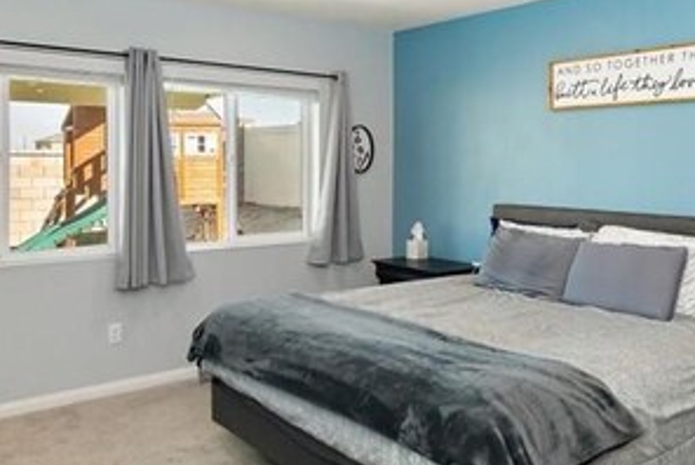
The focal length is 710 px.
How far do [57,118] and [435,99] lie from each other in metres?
2.51

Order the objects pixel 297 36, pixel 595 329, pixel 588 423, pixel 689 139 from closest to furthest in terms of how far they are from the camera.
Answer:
pixel 588 423, pixel 595 329, pixel 689 139, pixel 297 36

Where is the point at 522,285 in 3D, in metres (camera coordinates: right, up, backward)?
(0.94, -0.27, -3.73)

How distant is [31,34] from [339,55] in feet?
6.82

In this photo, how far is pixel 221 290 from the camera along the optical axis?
4935 millimetres

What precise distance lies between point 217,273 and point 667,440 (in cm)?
320

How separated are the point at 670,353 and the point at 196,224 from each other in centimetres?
326

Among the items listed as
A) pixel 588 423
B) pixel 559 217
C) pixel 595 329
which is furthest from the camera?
pixel 559 217

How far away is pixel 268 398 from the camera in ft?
10.0

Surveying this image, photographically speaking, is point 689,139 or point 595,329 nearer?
point 595,329

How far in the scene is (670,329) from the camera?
9.37 ft

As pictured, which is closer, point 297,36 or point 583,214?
point 583,214

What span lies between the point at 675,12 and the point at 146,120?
3093 mm

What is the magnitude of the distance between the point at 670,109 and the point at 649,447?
2040mm

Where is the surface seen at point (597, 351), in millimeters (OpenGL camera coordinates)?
(929, -432, -2584)

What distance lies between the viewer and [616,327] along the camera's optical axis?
2913 mm

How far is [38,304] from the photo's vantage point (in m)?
4.31

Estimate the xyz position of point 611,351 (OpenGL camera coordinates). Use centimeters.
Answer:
(98, -43, -258)

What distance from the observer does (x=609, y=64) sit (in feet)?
12.8

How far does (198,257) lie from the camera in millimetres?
4823

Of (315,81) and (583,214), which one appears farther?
(315,81)

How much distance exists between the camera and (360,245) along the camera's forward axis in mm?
5397

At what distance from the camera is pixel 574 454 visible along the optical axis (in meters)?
2.09
